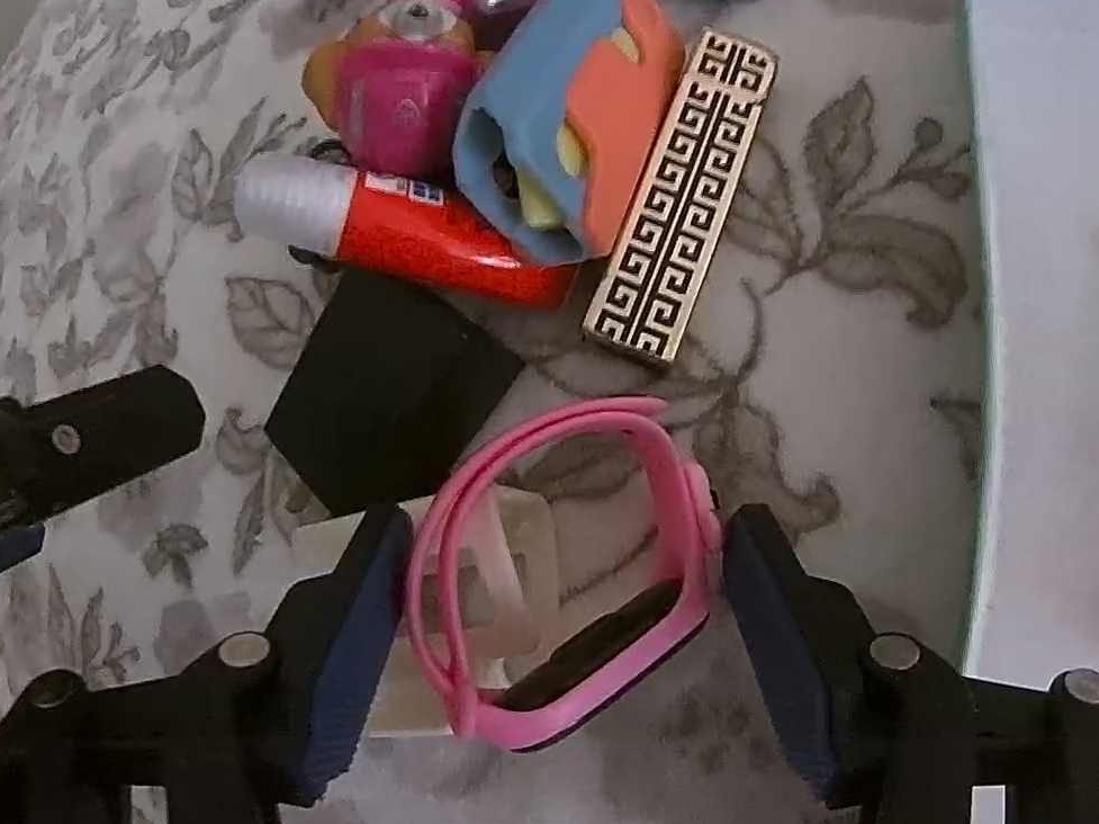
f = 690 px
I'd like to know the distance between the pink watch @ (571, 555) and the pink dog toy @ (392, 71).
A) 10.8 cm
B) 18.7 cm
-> A)
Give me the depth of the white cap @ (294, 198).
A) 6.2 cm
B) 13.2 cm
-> B)
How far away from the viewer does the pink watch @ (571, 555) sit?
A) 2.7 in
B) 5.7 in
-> B)
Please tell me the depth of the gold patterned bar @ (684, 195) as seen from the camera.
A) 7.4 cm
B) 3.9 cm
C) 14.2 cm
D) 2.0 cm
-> C)
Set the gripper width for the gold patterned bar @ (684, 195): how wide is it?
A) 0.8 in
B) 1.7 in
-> A)
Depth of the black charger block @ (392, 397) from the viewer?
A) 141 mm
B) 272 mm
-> A)
